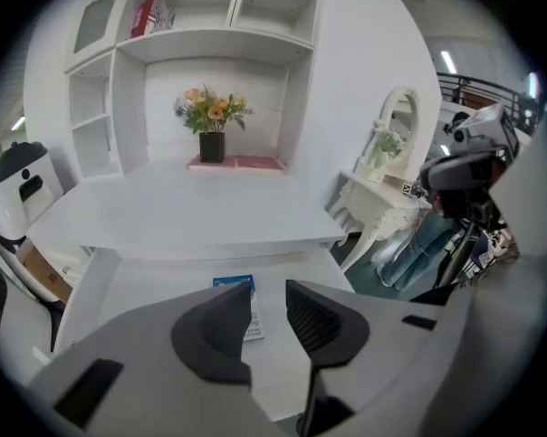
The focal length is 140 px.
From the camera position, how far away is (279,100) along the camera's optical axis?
55.2 cm

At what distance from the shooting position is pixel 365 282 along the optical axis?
1.093m

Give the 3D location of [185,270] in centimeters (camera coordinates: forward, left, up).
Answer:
(27.1, 20.5, -12.3)

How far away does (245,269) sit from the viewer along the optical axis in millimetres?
311

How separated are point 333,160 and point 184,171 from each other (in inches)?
34.00

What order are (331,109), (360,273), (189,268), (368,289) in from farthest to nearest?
1. (360,273)
2. (368,289)
3. (331,109)
4. (189,268)

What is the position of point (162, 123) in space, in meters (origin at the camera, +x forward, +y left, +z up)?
(0.466, 0.534, 0.466)

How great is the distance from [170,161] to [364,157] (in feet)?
3.927

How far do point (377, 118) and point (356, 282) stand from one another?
52.96 inches

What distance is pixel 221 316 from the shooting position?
6.4 cm

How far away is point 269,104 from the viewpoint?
55.5 cm

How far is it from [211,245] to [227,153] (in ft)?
1.911

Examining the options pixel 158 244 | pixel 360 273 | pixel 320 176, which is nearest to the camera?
pixel 158 244

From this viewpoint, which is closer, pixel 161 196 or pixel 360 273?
pixel 161 196

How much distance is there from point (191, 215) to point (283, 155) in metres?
0.509

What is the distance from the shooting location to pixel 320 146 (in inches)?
29.69

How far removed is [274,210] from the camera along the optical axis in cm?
33.6

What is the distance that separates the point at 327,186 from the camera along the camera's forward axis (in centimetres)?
95.8

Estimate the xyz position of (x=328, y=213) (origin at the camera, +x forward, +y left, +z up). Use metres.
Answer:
(1.062, -0.442, 0.044)

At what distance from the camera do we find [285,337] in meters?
0.207

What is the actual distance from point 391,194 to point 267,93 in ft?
3.006

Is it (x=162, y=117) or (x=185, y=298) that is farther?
(x=162, y=117)

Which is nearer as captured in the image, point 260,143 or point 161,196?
point 161,196
